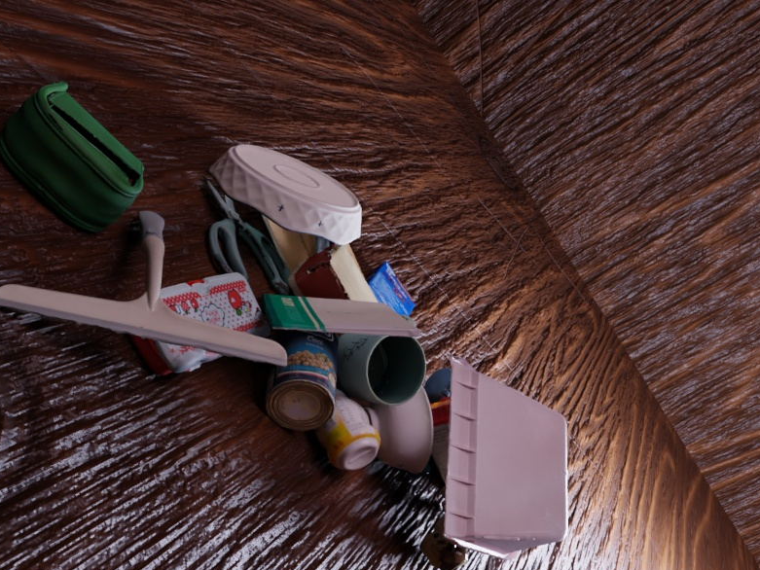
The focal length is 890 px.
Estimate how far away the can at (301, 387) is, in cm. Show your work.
Opposite edges: (301, 331), (301, 431)
Physical size ≈ 10.9 cm
Apparent size = 431 − 331 = 100 px
Depth = focal length × physical size ÷ apparent size = 890 × 10.9 ÷ 100 = 97.0 cm
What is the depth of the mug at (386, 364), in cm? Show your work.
Opposite edges: (337, 368), (425, 368)
Physical size ≈ 10.3 cm
Apparent size = 425 − 337 = 88 px
Depth = focal length × physical size ÷ apparent size = 890 × 10.3 ÷ 88 = 104.2 cm
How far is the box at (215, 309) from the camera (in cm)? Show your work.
Opposite edges: (137, 349), (254, 293)
Physical size ≈ 13.1 cm
Apparent size = √((254 − 137)² + (349 − 293)²) = 130 px
Depth = focal length × physical size ÷ apparent size = 890 × 13.1 ÷ 130 = 89.7 cm
